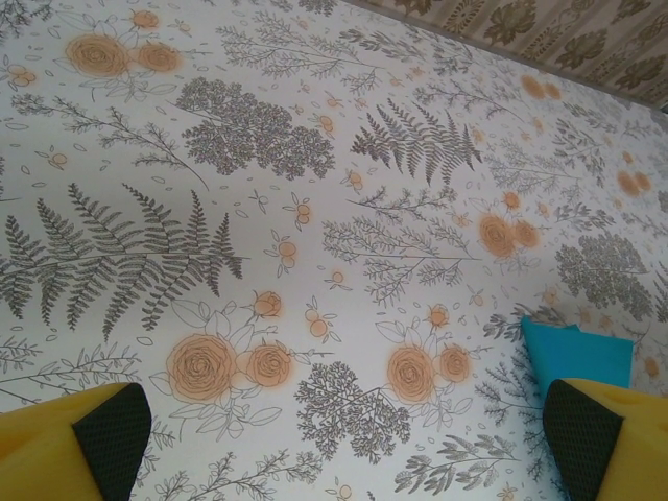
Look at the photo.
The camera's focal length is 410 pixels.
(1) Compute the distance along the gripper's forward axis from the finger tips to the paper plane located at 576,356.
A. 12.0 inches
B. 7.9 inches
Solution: B
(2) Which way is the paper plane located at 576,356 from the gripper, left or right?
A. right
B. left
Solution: A
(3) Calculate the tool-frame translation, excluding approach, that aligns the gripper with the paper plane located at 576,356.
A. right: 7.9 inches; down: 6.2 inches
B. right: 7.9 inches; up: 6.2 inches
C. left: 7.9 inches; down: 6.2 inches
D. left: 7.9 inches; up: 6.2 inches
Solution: A
